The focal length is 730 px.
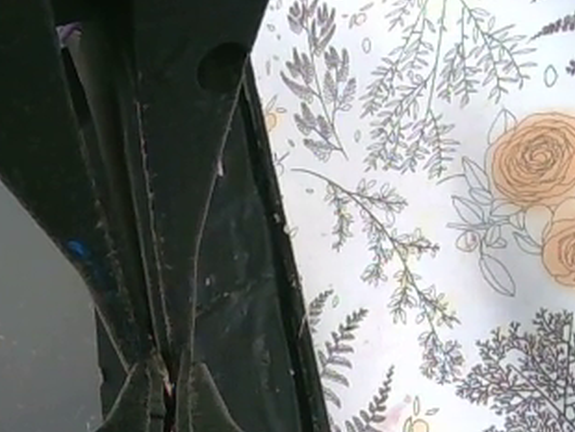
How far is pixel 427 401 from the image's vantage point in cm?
29.5

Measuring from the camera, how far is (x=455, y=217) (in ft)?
1.037

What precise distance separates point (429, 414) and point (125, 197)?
20.9cm

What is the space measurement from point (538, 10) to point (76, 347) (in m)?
0.290

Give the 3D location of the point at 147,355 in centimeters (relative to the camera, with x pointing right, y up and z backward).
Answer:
(-2.8, -2.8, -14.3)

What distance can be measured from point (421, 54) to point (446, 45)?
0.011 meters

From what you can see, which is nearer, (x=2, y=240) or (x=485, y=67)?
(x=485, y=67)

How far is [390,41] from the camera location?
0.362 m

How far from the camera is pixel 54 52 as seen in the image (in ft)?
0.292

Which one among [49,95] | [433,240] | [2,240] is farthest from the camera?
[2,240]

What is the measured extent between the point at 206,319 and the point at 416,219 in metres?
0.116

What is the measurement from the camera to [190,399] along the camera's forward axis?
0.114 m

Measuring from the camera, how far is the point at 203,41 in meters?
0.100

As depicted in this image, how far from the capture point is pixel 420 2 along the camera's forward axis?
361 mm

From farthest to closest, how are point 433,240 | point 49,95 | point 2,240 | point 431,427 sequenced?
point 2,240
point 433,240
point 431,427
point 49,95

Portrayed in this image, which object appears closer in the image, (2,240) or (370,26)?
(370,26)

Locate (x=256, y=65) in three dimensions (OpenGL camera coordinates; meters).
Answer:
(-0.018, 0.081, -0.405)

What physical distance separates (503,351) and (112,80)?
0.728 ft

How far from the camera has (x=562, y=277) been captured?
0.938 feet

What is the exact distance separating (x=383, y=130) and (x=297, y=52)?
0.242 feet

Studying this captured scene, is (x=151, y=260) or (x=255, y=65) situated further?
(x=255, y=65)

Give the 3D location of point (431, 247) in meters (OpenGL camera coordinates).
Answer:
(0.059, -0.014, -0.317)

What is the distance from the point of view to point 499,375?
285 millimetres
